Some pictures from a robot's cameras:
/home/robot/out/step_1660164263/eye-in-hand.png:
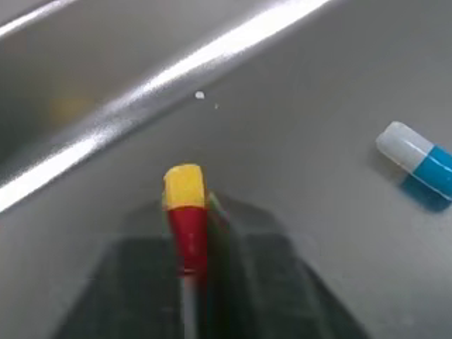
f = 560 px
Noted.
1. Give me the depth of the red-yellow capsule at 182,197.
4.0 in.
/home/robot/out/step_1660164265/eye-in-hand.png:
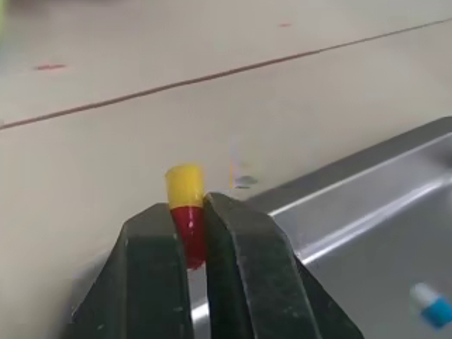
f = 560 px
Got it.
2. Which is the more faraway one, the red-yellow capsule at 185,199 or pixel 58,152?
Pixel 58,152.
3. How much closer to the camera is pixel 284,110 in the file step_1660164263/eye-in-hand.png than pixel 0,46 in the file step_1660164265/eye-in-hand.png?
5.9 in.
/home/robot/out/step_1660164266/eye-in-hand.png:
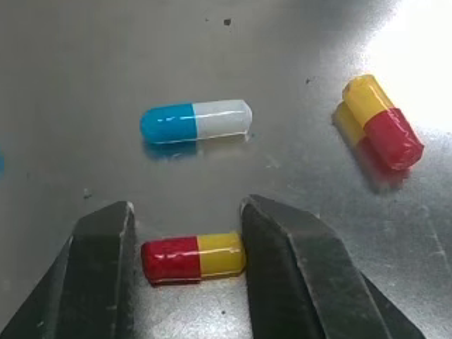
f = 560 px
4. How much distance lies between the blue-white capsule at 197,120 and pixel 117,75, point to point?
0.9 in.
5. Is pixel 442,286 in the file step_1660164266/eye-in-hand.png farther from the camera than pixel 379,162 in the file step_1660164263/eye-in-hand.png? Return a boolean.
False
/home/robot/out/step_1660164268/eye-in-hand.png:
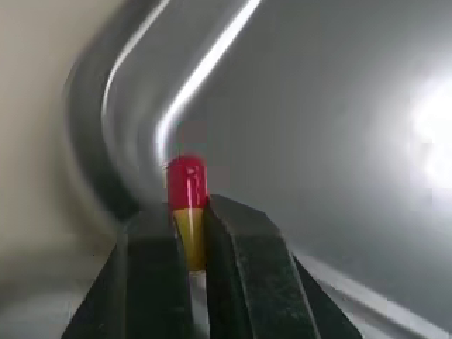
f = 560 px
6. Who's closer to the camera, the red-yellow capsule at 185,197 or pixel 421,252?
The red-yellow capsule at 185,197.
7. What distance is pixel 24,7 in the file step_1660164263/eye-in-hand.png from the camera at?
3.9 in.
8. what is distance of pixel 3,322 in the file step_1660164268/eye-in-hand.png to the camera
5.0 in.
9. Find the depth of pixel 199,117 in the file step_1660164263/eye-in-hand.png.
4.7 in.
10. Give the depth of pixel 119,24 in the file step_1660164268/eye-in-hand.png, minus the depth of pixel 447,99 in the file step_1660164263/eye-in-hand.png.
0.9 in.
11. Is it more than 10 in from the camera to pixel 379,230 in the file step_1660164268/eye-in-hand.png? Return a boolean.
False
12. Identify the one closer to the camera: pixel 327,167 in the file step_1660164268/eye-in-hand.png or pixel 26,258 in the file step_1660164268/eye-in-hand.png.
Pixel 26,258 in the file step_1660164268/eye-in-hand.png.
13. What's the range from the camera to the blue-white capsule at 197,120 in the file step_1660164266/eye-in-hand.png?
4.3 in.
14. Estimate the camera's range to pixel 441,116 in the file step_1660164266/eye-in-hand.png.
4.5 in.
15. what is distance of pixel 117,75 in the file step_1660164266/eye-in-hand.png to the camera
4.7 in.
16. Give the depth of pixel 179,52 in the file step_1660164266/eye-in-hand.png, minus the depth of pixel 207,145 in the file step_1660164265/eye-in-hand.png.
-6.0 in.
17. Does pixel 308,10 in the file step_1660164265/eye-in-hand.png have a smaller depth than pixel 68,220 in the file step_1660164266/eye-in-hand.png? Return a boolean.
False
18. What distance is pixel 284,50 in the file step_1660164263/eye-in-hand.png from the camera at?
5.2 in.
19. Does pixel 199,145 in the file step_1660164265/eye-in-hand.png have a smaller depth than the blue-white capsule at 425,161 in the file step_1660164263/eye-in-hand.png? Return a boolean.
False
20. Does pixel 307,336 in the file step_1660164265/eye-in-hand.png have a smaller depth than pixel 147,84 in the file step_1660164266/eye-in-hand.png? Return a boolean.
True
